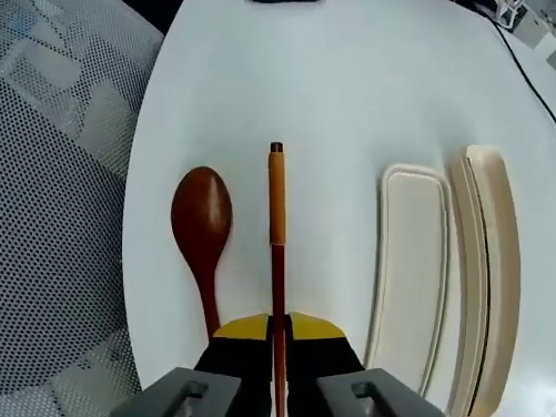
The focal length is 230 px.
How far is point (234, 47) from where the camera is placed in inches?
7.17

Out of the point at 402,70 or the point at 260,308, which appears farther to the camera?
the point at 402,70

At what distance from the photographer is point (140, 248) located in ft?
0.465

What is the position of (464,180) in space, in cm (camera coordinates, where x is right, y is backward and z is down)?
(13.7, -13.1, -2.1)

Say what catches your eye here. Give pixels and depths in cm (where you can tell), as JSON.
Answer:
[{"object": "mesh chair", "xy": [19, 173]}, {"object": "dark wooden spoon", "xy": [202, 217], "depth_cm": 13.2}, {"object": "cream cutlery case tray", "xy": [410, 273], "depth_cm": 12.9}]

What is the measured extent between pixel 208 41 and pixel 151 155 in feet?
0.448

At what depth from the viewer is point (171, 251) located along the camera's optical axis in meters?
0.140

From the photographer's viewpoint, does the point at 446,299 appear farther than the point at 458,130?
No

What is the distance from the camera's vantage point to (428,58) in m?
0.174

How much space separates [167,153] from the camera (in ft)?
0.517

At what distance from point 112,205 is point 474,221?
0.926 ft

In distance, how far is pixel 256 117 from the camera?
160 mm

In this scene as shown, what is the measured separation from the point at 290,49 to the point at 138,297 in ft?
0.779

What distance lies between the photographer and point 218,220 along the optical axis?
133 mm

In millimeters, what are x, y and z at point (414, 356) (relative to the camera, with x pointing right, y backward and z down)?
(93, -115, 99)

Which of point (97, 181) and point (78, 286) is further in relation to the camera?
point (97, 181)

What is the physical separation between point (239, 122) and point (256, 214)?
0.228ft

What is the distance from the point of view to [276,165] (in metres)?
0.132
